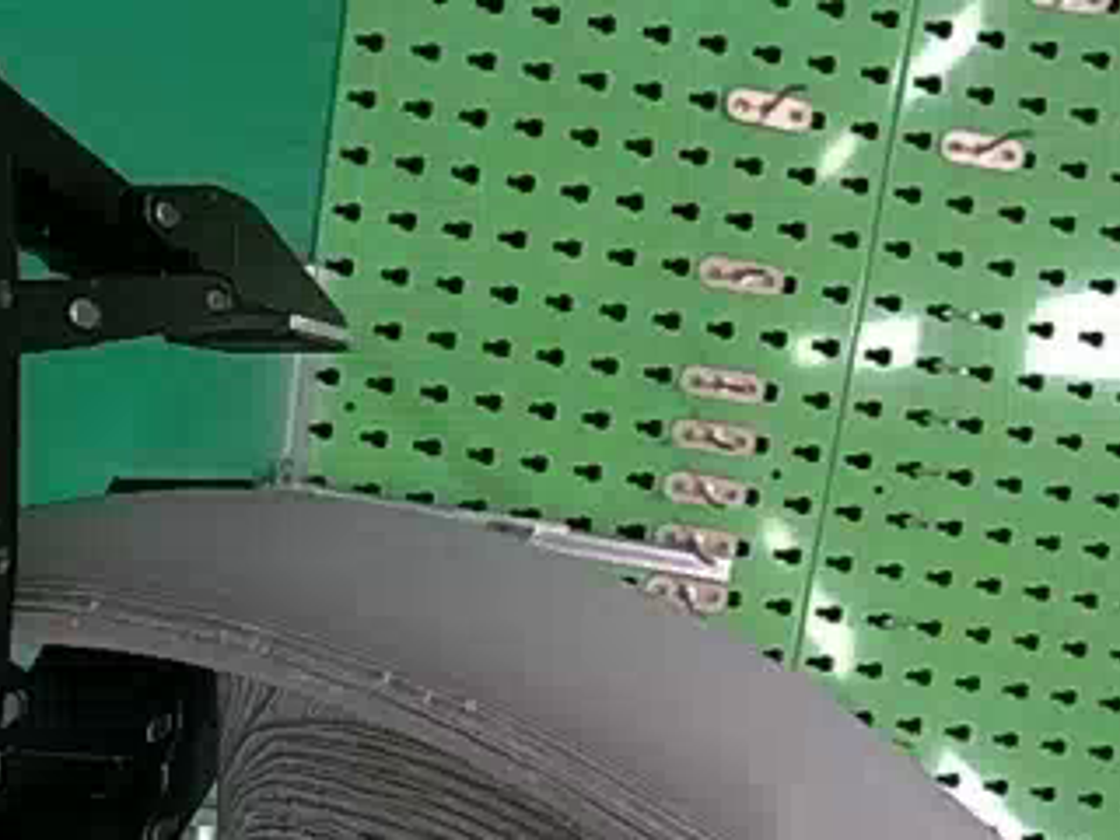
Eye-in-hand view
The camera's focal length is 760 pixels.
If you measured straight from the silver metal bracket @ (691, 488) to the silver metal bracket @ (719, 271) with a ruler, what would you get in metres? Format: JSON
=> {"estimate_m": 0.202}
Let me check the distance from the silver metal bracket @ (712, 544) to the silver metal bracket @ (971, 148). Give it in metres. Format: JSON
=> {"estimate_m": 0.435}
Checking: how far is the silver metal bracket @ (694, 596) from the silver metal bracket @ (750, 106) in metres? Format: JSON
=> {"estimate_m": 0.453}
